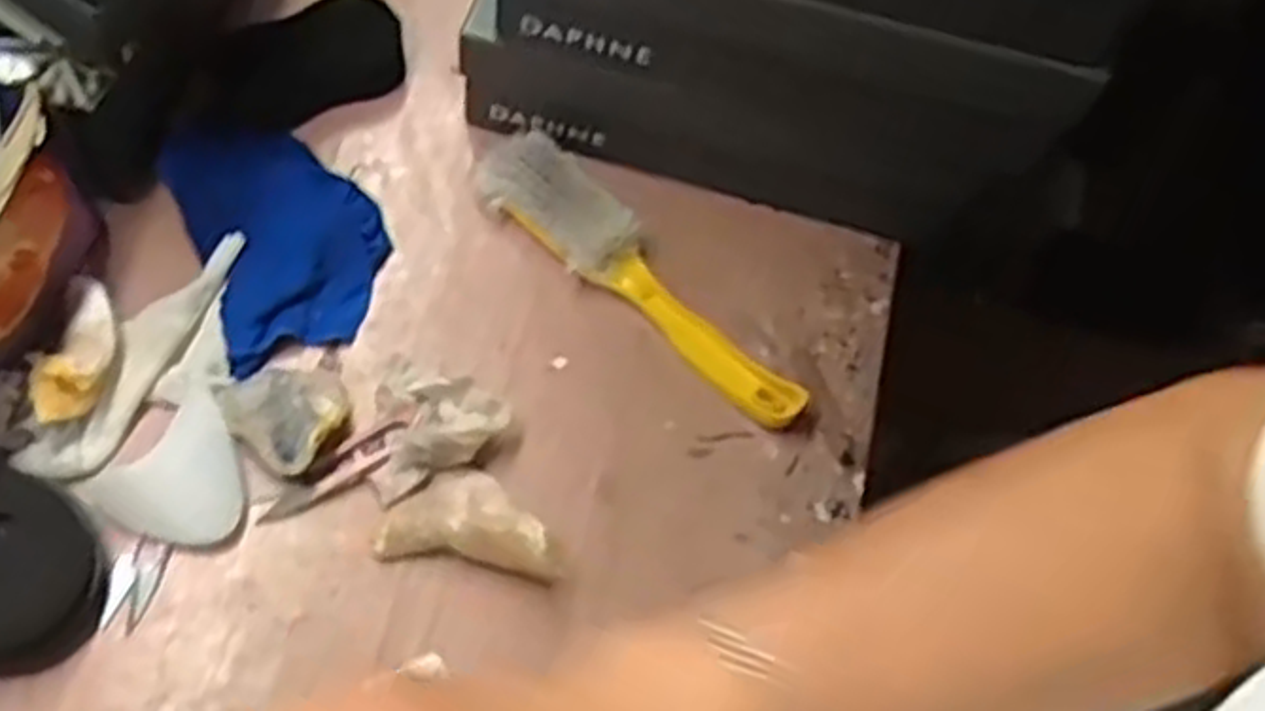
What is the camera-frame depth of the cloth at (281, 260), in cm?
70.7
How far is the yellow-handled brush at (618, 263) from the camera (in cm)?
68.6
